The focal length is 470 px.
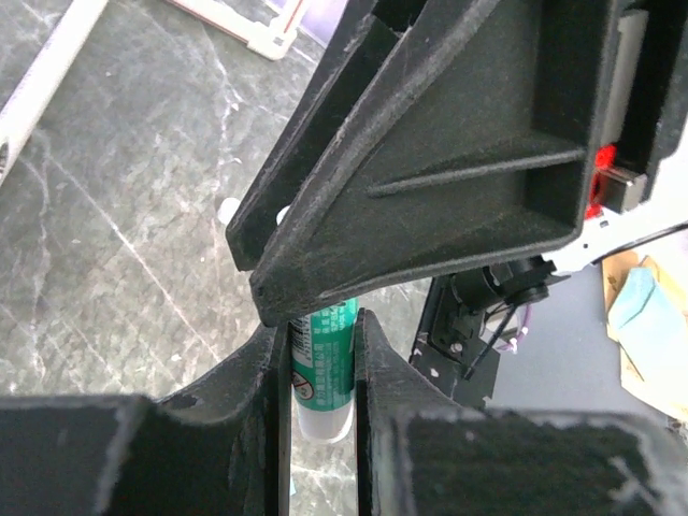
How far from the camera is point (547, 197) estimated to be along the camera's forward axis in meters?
0.115

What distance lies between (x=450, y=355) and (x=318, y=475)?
0.477 metres

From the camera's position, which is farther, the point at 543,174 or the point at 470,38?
the point at 543,174

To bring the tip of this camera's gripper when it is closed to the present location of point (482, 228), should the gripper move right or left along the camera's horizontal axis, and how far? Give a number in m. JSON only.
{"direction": "right", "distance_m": 0.040}

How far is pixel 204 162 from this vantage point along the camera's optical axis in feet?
1.628

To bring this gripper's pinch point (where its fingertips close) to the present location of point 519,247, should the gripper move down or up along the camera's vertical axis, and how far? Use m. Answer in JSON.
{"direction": "up", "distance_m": 0.021}

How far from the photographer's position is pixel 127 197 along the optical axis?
43.8 cm

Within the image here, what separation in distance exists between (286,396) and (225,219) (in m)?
0.417

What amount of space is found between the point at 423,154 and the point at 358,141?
1.7 cm

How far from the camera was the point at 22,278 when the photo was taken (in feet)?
1.208

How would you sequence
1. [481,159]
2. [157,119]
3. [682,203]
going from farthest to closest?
[157,119] → [682,203] → [481,159]

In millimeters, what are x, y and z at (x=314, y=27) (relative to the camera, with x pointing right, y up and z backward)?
(-45, 351, -706)

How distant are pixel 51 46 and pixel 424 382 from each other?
50.2cm

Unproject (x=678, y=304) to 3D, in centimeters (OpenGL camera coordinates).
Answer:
(66.7, -9.3, -90.7)

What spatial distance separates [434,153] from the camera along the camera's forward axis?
0.105m

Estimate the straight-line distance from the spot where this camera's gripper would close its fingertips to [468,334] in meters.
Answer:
0.468

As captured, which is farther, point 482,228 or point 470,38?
point 482,228

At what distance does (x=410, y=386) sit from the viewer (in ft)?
0.275

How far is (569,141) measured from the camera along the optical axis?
104 mm

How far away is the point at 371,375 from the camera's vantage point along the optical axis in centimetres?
8.9

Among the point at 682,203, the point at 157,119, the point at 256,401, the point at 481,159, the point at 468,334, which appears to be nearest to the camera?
the point at 256,401

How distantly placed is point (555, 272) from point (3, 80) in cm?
56.1

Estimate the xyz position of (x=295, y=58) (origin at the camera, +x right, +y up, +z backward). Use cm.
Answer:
(-6.7, 27.2, -63.4)

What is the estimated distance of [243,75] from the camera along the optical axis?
0.572 metres

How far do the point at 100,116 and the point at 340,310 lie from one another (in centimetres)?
43.7

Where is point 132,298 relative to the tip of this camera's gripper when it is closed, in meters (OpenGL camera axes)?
(-0.180, -0.017, -0.257)

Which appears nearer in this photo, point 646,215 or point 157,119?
point 646,215
